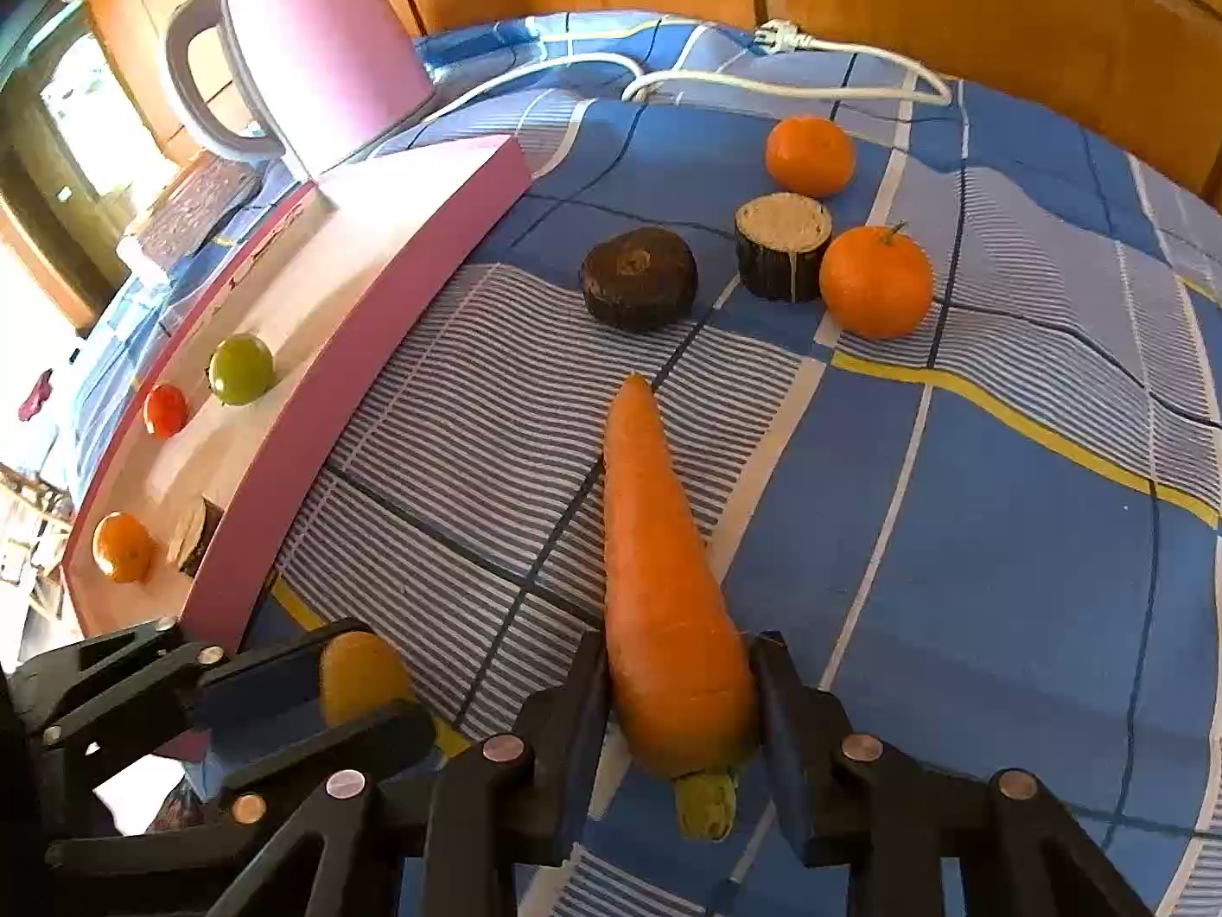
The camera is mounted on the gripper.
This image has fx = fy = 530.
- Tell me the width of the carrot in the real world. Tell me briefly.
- It's about 2.6 centimeters across.
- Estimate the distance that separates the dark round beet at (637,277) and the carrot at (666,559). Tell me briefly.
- Close to 9.6 centimeters.
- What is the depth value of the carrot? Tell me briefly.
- The camera is 11.3 centimeters from the carrot.
